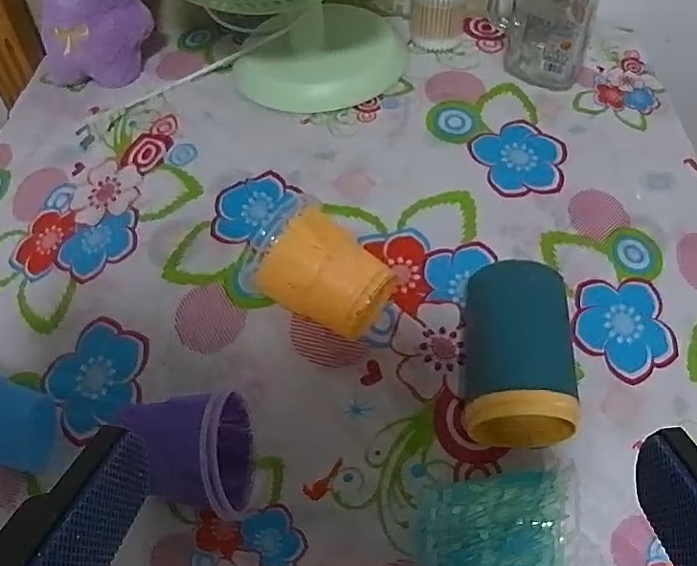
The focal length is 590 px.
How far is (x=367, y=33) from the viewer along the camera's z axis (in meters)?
0.556

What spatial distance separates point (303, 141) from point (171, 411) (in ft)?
0.925

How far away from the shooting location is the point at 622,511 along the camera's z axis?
311 millimetres

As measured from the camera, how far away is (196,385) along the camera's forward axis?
38.1 centimetres

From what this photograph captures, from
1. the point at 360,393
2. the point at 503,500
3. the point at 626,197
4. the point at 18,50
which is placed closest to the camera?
the point at 503,500

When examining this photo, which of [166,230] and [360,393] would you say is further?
[166,230]

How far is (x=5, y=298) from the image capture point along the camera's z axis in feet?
1.417

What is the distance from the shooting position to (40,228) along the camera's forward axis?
47.1cm

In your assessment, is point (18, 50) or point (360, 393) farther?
point (18, 50)

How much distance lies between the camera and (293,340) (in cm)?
39.5

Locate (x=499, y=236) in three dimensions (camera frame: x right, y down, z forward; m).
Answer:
(0.113, -0.035, 0.432)

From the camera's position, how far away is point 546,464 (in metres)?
0.333

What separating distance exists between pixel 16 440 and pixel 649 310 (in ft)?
1.428

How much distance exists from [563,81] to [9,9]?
2.028 feet

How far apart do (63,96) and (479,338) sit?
0.518 m

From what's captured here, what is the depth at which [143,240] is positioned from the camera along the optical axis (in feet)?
1.492

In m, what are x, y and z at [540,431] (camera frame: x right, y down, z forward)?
(0.112, 0.089, 0.328)

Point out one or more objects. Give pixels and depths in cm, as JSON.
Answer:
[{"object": "ribbed teal plastic cup", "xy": [497, 528], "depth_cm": 25.9}]
